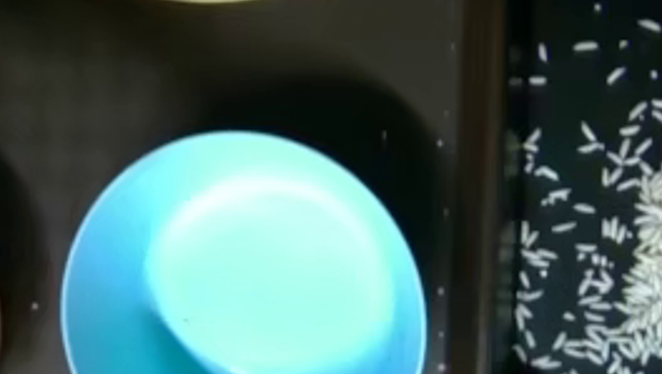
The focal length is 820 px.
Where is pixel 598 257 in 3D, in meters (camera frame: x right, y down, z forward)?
(0.085, 0.023, 0.286)

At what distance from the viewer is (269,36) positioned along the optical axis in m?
0.301

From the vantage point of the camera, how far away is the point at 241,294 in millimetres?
298

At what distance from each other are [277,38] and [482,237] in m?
0.101

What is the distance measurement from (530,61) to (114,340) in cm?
17.3

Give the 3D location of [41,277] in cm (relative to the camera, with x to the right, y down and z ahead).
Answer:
(-11.8, 3.7, 31.7)

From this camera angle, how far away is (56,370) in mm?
317

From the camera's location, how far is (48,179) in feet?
1.036

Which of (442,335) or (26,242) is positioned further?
(26,242)

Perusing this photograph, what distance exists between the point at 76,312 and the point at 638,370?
7.39 inches

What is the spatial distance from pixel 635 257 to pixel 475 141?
0.063 meters

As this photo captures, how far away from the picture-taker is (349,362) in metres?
0.291

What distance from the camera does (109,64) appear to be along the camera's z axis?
311 millimetres

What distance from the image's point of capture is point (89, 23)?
12.30 inches

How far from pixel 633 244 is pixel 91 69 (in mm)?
203

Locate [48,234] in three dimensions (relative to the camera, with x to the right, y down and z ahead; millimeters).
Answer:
(-114, 19, 316)

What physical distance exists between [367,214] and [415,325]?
0.040 metres

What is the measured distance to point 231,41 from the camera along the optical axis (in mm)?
304

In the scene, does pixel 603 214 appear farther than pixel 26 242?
No

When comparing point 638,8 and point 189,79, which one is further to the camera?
point 189,79

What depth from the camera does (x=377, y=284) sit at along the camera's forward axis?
0.946 ft
